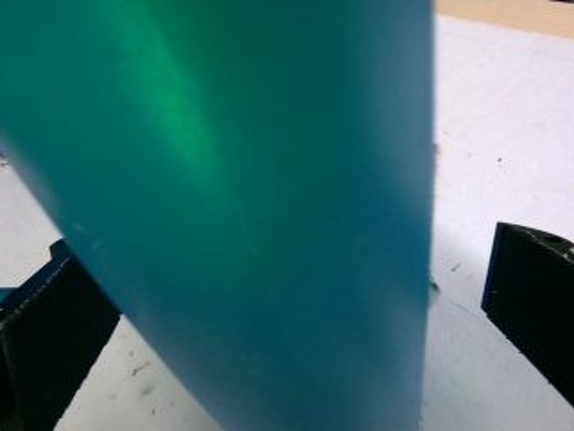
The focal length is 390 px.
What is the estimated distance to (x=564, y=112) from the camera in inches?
8.40

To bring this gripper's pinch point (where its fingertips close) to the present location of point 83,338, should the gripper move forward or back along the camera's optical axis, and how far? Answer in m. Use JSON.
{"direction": "back", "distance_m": 0.034}

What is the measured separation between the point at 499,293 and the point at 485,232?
0.287 feet

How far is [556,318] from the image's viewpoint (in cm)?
7.7

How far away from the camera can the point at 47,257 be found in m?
0.214

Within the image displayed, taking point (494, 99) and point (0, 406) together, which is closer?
point (0, 406)

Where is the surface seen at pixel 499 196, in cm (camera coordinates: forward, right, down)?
(18.3, 9.6, -0.9)

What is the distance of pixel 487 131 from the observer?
21.4cm

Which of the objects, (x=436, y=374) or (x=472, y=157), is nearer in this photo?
(x=436, y=374)

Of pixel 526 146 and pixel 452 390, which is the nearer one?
pixel 452 390

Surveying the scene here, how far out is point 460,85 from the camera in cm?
24.8

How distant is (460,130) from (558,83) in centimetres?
6.6

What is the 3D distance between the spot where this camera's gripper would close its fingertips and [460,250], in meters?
0.090

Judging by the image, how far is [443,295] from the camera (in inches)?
6.11

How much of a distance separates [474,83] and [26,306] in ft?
0.859

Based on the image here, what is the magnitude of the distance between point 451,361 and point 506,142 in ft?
0.405

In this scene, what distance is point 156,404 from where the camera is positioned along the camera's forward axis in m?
0.145

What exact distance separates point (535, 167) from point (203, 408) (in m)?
0.182

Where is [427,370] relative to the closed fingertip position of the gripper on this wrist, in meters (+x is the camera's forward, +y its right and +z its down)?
(0.025, 0.048, 0.045)

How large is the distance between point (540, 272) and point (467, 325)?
73 millimetres

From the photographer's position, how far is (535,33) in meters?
0.272

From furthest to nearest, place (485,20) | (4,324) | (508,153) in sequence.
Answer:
(485,20) > (508,153) > (4,324)

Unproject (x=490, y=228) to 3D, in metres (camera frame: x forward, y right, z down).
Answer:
(0.172, 0.087, 0.006)

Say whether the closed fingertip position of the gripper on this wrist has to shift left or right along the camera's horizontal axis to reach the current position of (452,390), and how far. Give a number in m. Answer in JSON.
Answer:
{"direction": "right", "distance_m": 0.054}

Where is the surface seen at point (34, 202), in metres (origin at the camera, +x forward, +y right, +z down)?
(0.255, -0.174, -0.009)

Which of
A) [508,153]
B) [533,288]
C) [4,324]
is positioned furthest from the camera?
[508,153]

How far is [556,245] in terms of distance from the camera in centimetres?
8.1
